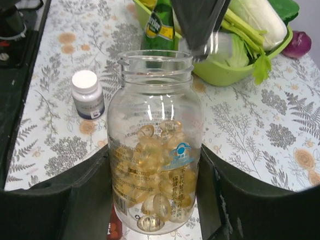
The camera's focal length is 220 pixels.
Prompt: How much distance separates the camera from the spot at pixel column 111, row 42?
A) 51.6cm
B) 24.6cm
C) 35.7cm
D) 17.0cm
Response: A

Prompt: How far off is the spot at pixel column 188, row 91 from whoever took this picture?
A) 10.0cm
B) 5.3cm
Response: A

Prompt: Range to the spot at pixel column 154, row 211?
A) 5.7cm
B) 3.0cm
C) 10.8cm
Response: C

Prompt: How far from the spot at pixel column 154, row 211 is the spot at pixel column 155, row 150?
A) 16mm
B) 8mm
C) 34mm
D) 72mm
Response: C

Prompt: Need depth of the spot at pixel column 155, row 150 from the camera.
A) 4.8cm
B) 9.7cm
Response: B

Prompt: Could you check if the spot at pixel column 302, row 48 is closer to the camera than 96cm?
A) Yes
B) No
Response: A

